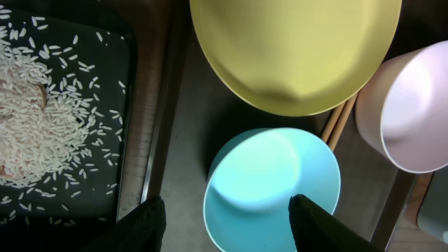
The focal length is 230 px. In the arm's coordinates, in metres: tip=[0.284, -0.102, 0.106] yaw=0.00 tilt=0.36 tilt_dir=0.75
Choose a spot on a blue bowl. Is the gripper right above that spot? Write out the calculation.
Blue bowl: at (269, 174)
Spot straight below the gripper: (191, 137)
Offset right in the image ~ 0.077 m
Offset up in the image ~ -0.042 m
Image right, in the arm's axes = (cos(yaw), sin(yaw)) = (cos(0.00), sin(0.00)) = (1.000, 0.000)
Image up, in the arm's axes = (-sin(yaw), cos(yaw)) = (0.000, 1.000)
Move = offset right * image right + offset up * image up = 0.077 * (1.000, 0.000) + (-0.042) * (0.000, 1.000) = (0.077, -0.042) m
Goal = tip + move = (0.284, -0.102) + (0.077, -0.042) = (0.361, -0.144) m
Length of the move = sqrt(0.077**2 + (-0.042)**2) = 0.088 m
Lined up (within 0.02 m)? 0.088 >= 0.02, so no
